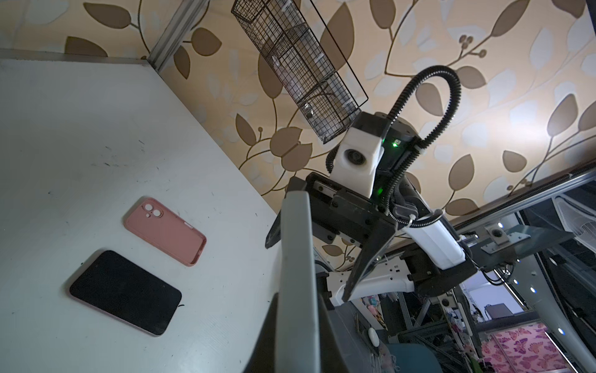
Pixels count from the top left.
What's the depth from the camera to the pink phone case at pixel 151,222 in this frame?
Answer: Its depth is about 41.4 centimetres.
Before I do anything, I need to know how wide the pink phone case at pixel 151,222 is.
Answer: 7.4 centimetres
